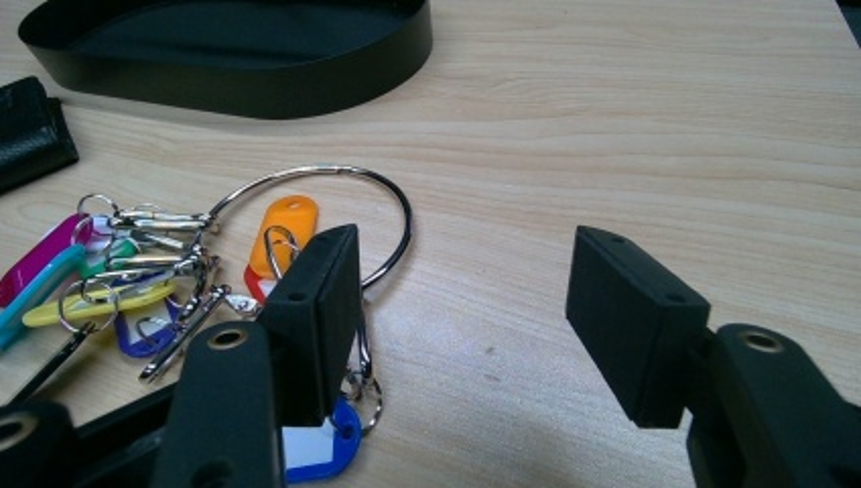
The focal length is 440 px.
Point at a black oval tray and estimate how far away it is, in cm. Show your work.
Pixel: (252, 57)
Edges: (39, 59), (425, 59)
Size in the image = 425 - 39 = 386 px
Real size ≈ 24.4 cm
Distance = focal length * real size / size in the image = 440 * 24.4 / 386 = 27.8 cm
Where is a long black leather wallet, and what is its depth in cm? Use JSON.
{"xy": [37, 147], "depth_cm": 22.2}
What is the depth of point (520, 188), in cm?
18.8
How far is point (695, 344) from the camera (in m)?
0.07
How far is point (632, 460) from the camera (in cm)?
11.7
